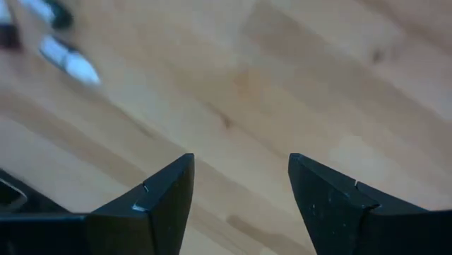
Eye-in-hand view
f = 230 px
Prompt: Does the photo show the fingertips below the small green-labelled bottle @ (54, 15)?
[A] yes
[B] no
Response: A

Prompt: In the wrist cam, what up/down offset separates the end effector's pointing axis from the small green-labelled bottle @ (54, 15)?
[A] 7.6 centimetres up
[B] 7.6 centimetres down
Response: A

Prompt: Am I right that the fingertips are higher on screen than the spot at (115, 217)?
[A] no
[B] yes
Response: B

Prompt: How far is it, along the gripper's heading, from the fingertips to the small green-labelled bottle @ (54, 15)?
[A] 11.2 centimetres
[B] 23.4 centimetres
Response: A

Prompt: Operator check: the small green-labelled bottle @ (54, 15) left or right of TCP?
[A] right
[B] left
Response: B

